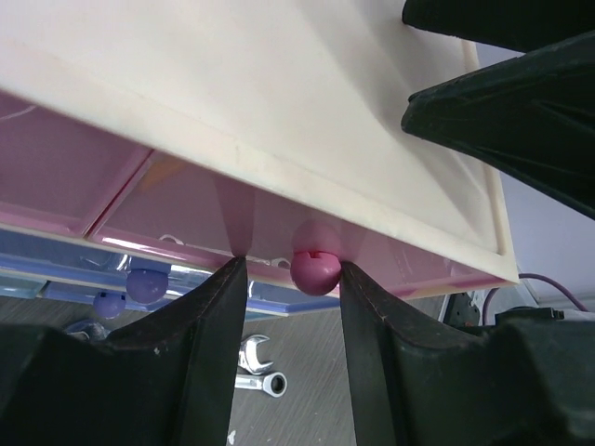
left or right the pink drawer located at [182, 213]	Left
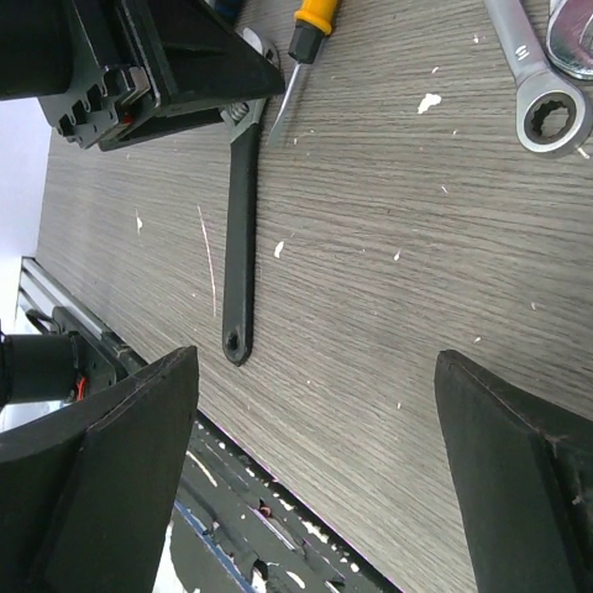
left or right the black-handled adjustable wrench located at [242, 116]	Left
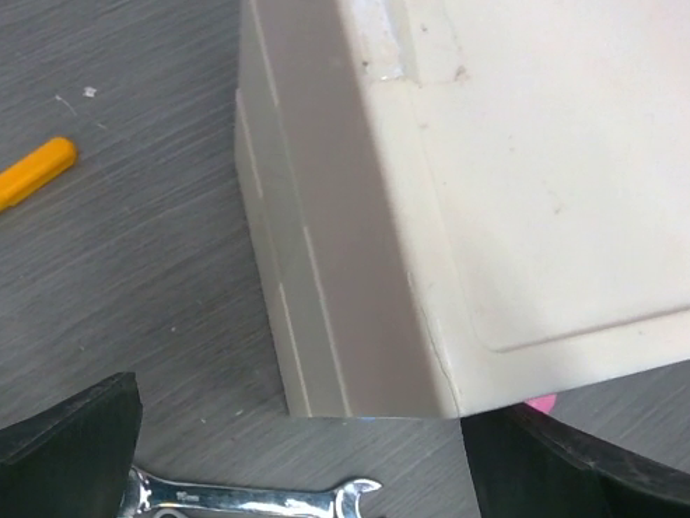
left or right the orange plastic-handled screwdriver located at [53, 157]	Left
